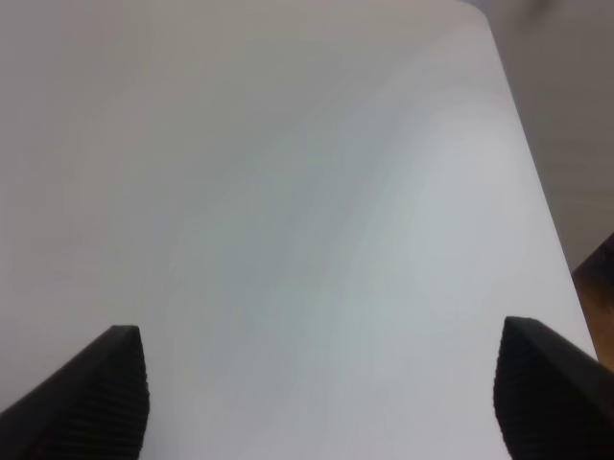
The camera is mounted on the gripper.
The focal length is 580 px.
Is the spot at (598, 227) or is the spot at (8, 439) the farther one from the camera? The spot at (598, 227).
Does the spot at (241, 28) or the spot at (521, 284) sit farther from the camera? The spot at (241, 28).
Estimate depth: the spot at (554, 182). Approx. 90.5 cm.
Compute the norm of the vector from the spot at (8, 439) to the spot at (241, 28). Approx. 49.5 cm.
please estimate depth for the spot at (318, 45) Approx. 52.6 cm.
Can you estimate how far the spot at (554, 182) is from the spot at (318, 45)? Approx. 53.7 cm.
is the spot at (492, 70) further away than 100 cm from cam No.
